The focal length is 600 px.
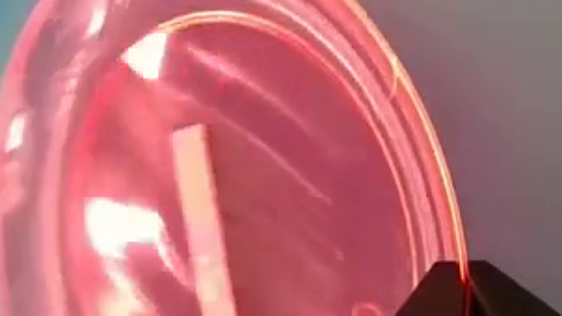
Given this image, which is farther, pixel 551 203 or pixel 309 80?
pixel 309 80

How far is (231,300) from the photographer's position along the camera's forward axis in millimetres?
158

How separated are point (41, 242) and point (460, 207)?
0.445ft

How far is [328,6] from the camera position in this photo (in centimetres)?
13.0

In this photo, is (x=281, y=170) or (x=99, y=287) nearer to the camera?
(x=281, y=170)

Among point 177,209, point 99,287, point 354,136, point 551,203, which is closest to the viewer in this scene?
point 551,203

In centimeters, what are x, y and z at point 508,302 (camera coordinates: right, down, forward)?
(3.2, 2.0, 8.0)

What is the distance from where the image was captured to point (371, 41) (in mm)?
126

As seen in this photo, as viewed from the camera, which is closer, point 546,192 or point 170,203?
point 546,192

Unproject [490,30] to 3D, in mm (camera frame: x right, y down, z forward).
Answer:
(40, -25, 112)

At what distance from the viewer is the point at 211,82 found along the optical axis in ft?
0.51

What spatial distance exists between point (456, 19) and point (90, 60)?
10.7 cm

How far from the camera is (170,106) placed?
0.537 feet

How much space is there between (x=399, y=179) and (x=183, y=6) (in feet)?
0.23

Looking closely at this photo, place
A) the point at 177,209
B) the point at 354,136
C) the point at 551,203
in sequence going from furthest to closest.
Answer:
the point at 177,209, the point at 354,136, the point at 551,203

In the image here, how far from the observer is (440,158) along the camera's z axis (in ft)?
0.40

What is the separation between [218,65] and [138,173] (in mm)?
41

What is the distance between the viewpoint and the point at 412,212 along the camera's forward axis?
0.412 feet

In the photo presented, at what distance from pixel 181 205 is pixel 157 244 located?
15mm

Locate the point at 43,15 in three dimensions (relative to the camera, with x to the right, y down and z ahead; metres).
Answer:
(-0.064, -0.039, 0.184)

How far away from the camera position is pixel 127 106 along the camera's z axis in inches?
6.83

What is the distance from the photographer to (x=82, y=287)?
0.19 meters

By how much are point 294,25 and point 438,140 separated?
1.65 inches
